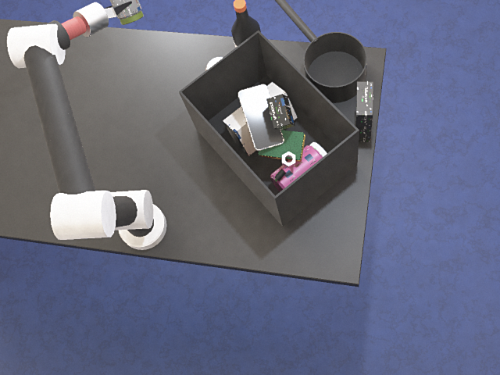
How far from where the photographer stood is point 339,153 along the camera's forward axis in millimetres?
1655

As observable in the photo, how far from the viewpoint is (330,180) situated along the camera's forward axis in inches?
69.48

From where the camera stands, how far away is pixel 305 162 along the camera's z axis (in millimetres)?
1754

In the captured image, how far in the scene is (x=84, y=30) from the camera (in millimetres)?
1698

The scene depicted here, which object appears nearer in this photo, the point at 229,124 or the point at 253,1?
the point at 229,124

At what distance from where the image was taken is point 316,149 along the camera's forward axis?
1.769 m

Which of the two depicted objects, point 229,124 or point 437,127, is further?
point 437,127

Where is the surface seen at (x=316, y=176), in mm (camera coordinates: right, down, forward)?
(163, -26, 1674)

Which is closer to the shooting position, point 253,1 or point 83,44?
point 83,44

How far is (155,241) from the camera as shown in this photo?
5.879 ft

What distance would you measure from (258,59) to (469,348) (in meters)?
1.386

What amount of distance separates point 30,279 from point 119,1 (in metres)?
1.485

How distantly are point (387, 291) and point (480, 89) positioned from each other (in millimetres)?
950

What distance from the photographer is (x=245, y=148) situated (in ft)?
5.983

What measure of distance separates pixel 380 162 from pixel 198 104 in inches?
47.13

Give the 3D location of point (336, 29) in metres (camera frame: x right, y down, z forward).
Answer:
(0.384, -0.704, 3.054)

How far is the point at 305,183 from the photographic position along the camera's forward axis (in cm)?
165.4
